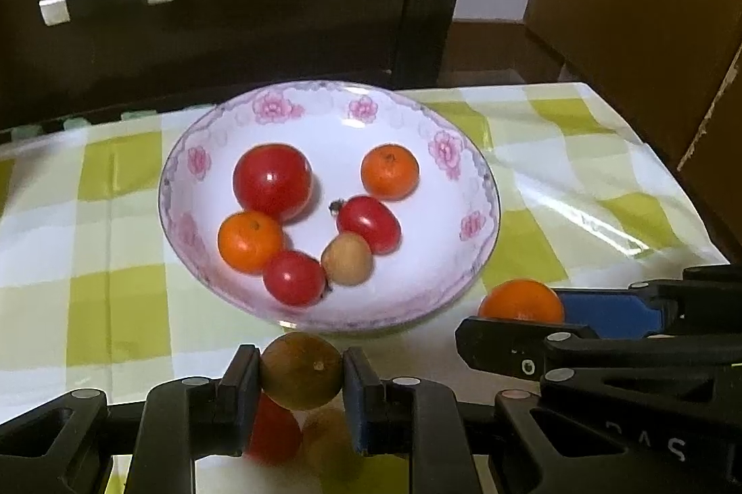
Pushing the brown round fruit at pixel (302, 366) to the red tomato at pixel (272, 178) moves it, in depth from the camera, farther
Pushing the floral white plate at pixel (448, 220) to the brown round fruit at pixel (302, 366) moves it, in depth from the camera, closer
Measured against the floral white plate at pixel (448, 220), the brown round fruit at pixel (302, 366) falls to the left in the image.
